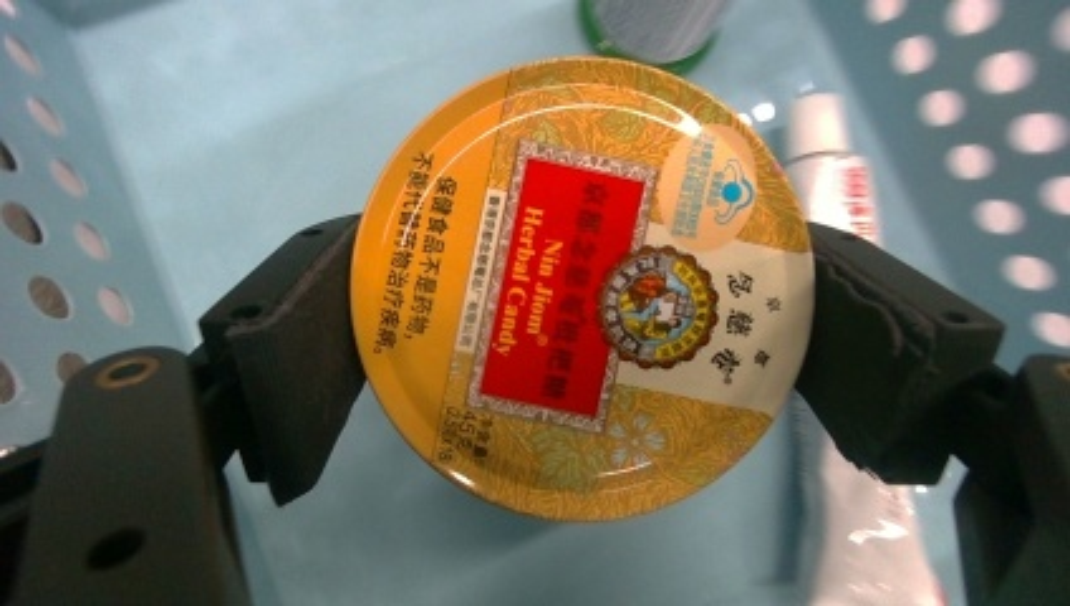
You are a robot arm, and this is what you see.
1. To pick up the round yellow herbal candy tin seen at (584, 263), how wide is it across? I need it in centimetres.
That'd be about 6.3 cm.
